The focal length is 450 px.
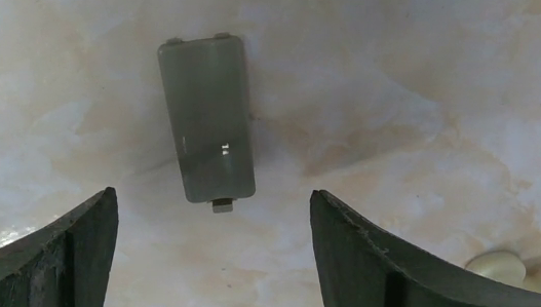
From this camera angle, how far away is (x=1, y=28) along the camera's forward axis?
114mm

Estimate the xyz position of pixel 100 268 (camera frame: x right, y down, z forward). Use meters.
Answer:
(-0.049, 0.033, 0.123)

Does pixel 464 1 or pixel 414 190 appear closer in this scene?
pixel 464 1

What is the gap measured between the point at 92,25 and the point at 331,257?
3.60 inches

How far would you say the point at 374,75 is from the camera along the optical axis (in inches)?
5.45

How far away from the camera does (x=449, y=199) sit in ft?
0.587

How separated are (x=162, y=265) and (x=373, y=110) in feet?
0.353

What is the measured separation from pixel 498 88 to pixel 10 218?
0.581ft

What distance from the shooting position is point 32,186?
0.151 meters

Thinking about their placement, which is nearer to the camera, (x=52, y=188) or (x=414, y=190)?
(x=52, y=188)

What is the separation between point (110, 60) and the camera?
12.4cm

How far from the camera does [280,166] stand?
0.519ft

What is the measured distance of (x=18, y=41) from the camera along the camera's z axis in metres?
0.117

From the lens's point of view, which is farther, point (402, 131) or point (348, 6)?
point (402, 131)

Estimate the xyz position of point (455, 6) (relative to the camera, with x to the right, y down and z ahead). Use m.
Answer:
(0.051, -0.041, 0.127)

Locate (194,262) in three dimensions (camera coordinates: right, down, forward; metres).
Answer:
(-0.033, 0.046, 0.188)

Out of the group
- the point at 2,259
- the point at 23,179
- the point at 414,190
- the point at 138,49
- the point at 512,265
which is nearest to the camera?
the point at 2,259

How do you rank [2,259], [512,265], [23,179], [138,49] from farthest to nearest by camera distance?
[512,265] → [23,179] → [138,49] → [2,259]

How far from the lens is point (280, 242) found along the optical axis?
0.185 metres

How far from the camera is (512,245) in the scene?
0.666 ft

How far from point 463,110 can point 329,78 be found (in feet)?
0.158

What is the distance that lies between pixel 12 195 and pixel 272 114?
0.099 metres

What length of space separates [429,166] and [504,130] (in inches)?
1.05
